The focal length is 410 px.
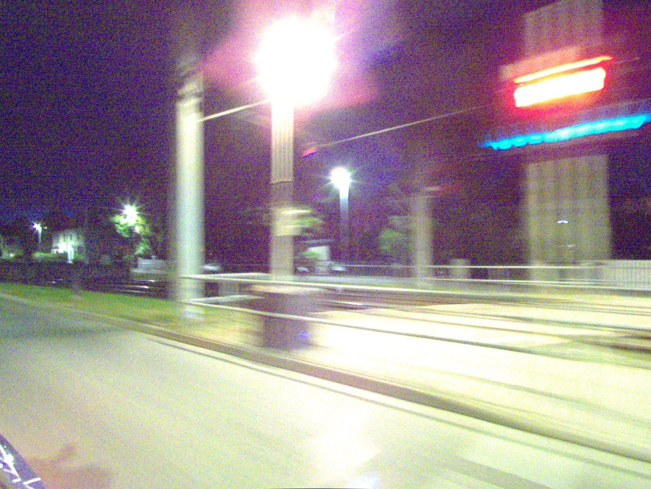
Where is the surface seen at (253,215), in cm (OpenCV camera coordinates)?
(-523, -203, 2940)

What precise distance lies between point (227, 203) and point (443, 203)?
2063 cm

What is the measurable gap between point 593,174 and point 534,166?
179 inches

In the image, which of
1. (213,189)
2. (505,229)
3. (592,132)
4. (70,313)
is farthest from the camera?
(213,189)

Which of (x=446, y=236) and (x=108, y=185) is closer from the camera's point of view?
(x=446, y=236)

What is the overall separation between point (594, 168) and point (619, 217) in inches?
445

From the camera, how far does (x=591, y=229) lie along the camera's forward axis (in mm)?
30095

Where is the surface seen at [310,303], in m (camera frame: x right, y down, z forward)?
(-0.42, 1.55, 11.05)

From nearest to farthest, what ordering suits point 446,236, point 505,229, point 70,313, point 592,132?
1. point 592,132
2. point 70,313
3. point 505,229
4. point 446,236

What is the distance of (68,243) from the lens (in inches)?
2603

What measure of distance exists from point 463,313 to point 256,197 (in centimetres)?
2288

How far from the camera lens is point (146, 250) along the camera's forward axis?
4492cm

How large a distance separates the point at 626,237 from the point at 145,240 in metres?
48.7

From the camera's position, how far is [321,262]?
2942 centimetres

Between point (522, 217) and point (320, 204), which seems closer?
point (522, 217)

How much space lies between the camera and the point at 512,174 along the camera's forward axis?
36.4 m

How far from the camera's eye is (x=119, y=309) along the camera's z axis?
9988 millimetres

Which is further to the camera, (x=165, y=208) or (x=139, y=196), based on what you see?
(x=139, y=196)

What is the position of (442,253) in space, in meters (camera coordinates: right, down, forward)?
(6.35, 0.49, 22.11)

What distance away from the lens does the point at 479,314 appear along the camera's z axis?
8.41 meters

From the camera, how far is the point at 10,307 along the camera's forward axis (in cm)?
1188

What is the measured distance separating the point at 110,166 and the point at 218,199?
701 inches

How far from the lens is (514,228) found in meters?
19.8
